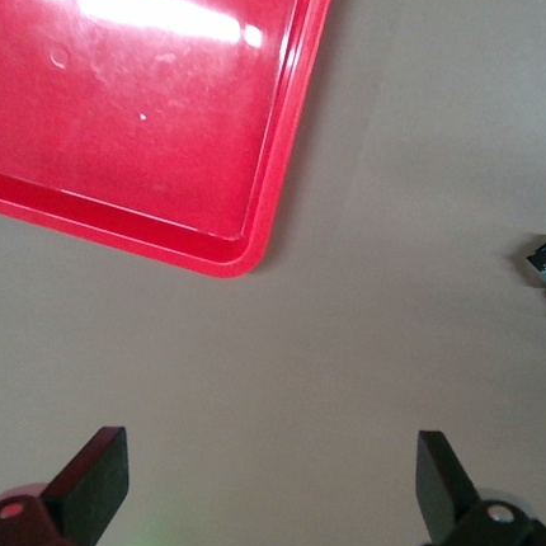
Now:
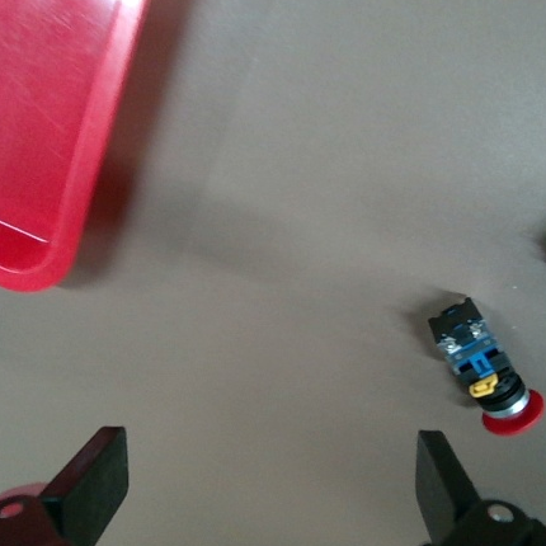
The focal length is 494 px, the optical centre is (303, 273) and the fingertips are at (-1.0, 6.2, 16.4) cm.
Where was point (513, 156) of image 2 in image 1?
out of view
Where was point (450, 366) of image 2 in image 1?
out of view
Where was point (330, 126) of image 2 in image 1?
[441, 125]
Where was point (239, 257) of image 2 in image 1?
[377, 231]
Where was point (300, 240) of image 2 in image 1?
[423, 212]
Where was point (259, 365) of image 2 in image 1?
[397, 311]
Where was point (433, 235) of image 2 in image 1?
[524, 194]
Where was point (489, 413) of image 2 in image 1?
out of view
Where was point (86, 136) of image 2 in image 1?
[274, 158]
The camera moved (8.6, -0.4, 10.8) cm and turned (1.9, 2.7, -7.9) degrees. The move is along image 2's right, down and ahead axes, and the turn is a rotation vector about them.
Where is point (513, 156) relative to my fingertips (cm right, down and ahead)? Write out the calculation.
Same point in image 1: out of view, so can't triangulate
Depth by eye ≈ 27.2 cm
Right of the camera = (x − centre x) × depth ÷ focal length = (513 − 303) × 27.2 ÷ 494 = 11.6 cm
Down from the camera = (y − centre y) × depth ÷ focal length = (156 − 273) × 27.2 ÷ 494 = -6.4 cm
From the fingertips = (right, down, depth) − fingertips = (11.6, -6.4, 27.2) − (-1.0, 6.2, 16.4) = (12.6, -12.6, 10.8) cm
Between the fingers? no
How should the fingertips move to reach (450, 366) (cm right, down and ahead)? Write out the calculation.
Same point in image 1: out of view, so can't triangulate
Depth by eye ≈ 31.6 cm
Right of the camera = (x − centre x) × depth ÷ focal length = (450 − 303) × 31.6 ÷ 494 = 9.4 cm
Down from the camera = (y − centre y) × depth ÷ focal length = (366 − 273) × 31.6 ÷ 494 = 5.9 cm
From the fingertips = (right, down, depth) − fingertips = (9.4, 5.9, 31.6) − (-1.0, 6.2, 16.4) = (10.4, -0.3, 15.2) cm
Between the fingers? no
